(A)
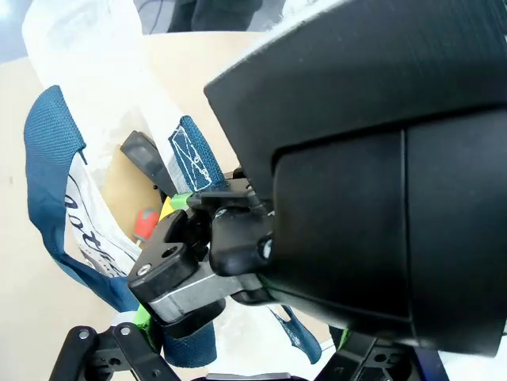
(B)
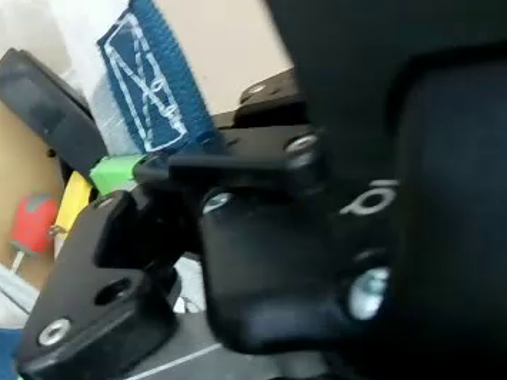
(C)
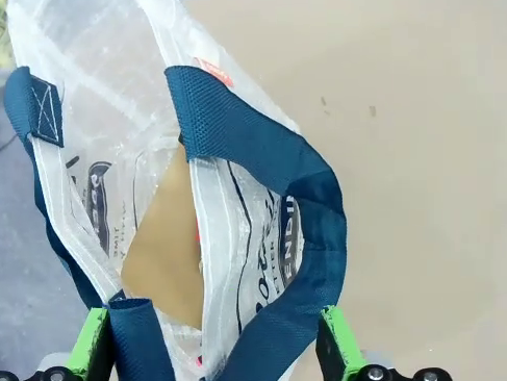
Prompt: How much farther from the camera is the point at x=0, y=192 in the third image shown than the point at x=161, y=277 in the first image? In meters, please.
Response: 1.167

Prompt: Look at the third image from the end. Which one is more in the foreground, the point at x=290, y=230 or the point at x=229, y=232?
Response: point at x=290, y=230

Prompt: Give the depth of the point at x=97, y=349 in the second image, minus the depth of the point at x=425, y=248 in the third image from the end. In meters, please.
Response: 0.026

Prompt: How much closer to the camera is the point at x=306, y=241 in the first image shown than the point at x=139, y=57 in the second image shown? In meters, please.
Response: 0.072

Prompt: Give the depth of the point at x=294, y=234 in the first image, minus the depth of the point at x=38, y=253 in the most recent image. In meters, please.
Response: -1.175

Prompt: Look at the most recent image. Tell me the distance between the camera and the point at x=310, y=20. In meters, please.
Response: 0.427

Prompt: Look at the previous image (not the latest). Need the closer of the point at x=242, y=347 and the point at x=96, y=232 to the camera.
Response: point at x=242, y=347

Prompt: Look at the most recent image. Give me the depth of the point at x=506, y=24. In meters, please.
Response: 0.418

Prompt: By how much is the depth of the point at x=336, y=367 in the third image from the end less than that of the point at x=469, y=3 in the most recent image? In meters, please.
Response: 0.340

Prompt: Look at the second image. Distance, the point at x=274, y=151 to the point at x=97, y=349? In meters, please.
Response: 0.042

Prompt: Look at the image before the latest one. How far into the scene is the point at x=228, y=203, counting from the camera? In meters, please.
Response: 0.086

